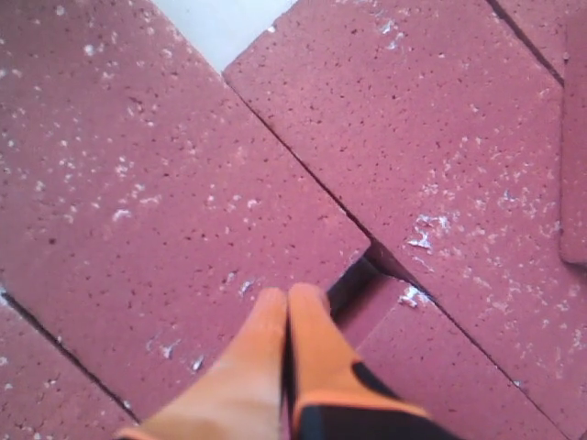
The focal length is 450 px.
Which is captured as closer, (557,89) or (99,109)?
(99,109)

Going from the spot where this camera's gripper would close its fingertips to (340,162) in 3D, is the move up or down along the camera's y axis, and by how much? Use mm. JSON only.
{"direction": "up", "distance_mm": 48}

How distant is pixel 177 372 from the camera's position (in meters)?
0.182

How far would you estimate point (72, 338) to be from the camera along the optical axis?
176 mm

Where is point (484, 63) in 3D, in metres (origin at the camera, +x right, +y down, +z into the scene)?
(0.089, -0.063, 0.211)

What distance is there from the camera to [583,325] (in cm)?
21.2

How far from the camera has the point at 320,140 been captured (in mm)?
196

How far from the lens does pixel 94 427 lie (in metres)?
0.177

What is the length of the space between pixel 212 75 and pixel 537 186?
15.6cm

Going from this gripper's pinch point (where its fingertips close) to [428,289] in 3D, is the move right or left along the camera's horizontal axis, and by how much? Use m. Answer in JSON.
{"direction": "right", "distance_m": 0.060}

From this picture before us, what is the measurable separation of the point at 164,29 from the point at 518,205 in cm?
17.4

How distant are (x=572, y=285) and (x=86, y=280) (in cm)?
21.3

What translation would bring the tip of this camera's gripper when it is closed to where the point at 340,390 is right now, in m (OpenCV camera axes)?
(0.008, -0.002, -0.048)

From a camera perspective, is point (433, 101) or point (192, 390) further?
point (433, 101)

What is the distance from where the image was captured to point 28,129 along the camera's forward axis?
0.176 metres

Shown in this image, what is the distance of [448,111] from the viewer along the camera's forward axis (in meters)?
0.207

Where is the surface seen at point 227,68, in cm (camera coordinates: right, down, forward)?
(-2.7, -5.6, 19.2)

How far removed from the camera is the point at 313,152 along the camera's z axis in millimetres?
195

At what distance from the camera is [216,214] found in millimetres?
186

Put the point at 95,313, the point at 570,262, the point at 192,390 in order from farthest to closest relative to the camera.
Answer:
1. the point at 570,262
2. the point at 95,313
3. the point at 192,390

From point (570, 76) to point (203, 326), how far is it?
202 mm

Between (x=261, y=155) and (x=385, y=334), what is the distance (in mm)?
94

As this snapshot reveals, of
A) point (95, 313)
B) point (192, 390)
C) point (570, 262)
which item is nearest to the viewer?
point (192, 390)

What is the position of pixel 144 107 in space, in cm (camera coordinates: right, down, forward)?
(-6.0, -3.8, 18.4)

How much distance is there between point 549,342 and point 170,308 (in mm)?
170

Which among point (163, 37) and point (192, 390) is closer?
point (192, 390)

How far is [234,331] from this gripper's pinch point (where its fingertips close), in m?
0.072
